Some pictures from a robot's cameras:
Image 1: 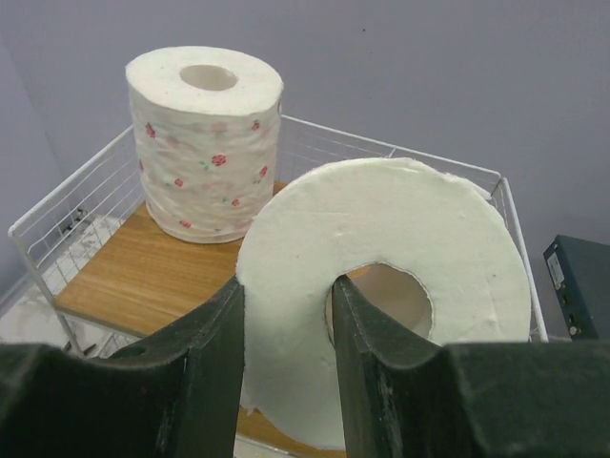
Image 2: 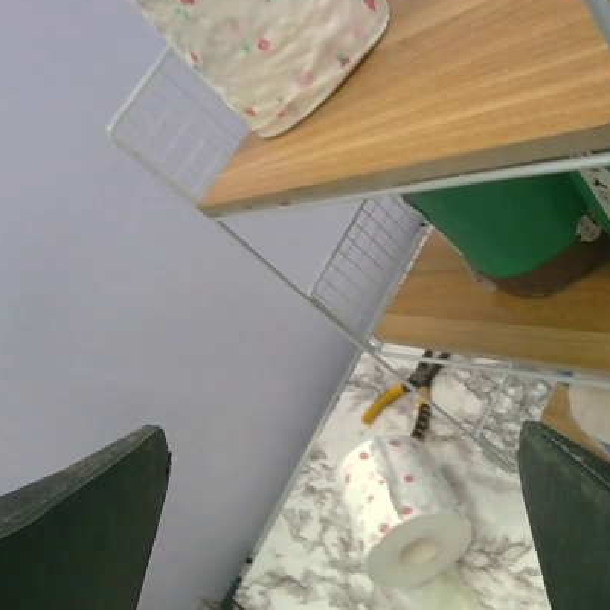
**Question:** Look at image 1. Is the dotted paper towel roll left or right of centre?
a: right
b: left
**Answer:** b

